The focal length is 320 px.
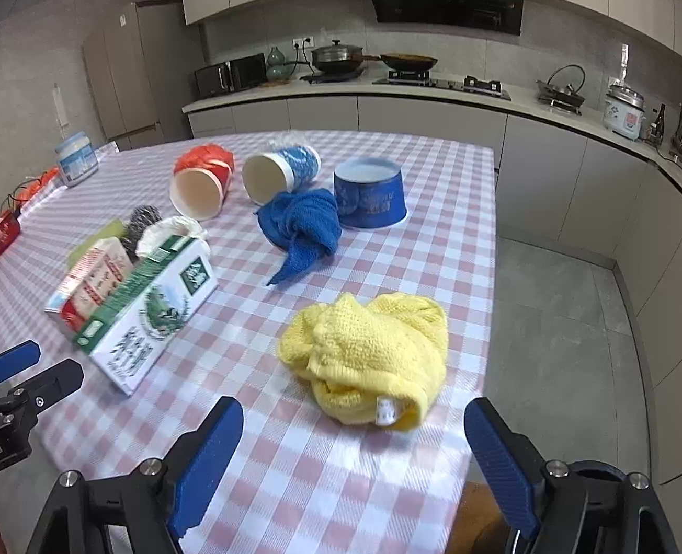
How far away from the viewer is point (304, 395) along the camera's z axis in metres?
0.19

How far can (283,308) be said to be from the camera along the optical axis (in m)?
0.25

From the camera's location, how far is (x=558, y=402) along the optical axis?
0.97 m

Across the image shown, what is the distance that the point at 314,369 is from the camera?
0.521ft

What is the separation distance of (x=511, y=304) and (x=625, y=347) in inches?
26.66

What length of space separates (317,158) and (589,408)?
1.32 meters

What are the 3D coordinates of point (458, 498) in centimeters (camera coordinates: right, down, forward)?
(6.3, 11.7, 13.3)

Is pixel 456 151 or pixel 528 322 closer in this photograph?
pixel 456 151

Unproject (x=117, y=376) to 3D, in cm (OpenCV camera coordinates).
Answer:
(-16.2, 6.6, 18.3)

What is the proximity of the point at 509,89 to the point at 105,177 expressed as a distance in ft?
6.83

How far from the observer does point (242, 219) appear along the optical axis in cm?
36.6

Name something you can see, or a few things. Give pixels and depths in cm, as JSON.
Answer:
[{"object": "upside-down blue bowl", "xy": [370, 193], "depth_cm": 30.2}, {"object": "yellow cloth", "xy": [367, 359], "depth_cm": 15.5}, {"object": "blue cloth", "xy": [305, 228], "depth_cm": 26.6}]

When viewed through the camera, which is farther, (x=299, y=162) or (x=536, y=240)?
(x=536, y=240)

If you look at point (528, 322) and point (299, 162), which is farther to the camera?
point (528, 322)

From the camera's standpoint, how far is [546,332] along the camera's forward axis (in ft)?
4.01

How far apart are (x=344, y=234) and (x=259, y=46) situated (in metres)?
2.49

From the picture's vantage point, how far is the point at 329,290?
26.1 cm

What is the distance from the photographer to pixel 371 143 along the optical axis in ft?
1.75
